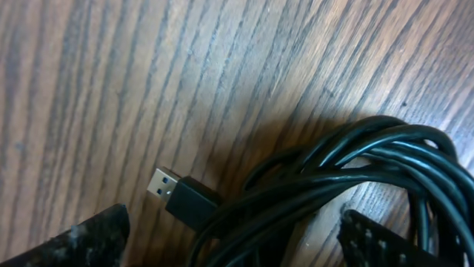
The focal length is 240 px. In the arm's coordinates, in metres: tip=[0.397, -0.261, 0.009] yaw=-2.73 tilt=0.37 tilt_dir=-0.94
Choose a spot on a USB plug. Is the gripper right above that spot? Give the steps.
USB plug: pixel (164, 186)
Going straight down, the gripper lands at: (235, 219)
Gap right in the picture ≈ -0.034 m
Gap up in the picture ≈ 0.008 m
Picture right, in the arm's axes = (cos(yaw), sin(yaw)) = (cos(-2.73), sin(-2.73)) = (-0.916, -0.400)
Picture up, in the arm's axes = (-sin(yaw), cos(yaw)) = (0.400, -0.916)
Move = gap right × picture right + gap up × picture up = -0.034 × (-0.916, -0.400) + 0.008 × (0.400, -0.916) = (0.034, 0.006) m
New position = tip + move = (0.397, -0.261) + (0.034, 0.006) = (0.431, -0.255) m
Distance to move = √(0.034² + 0.006²) = 0.035 m
Lined up (within 0.02 m)? 0.035 ≥ 0.02, so no
